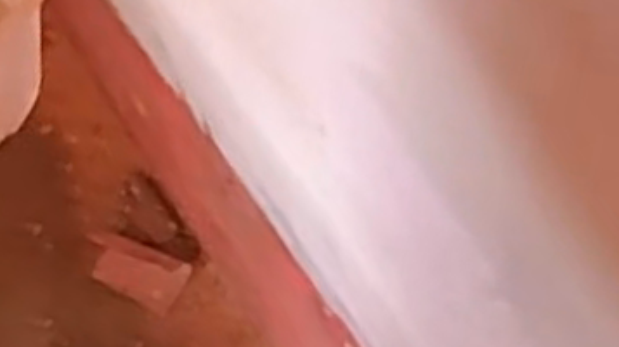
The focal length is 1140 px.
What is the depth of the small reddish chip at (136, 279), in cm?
138.8
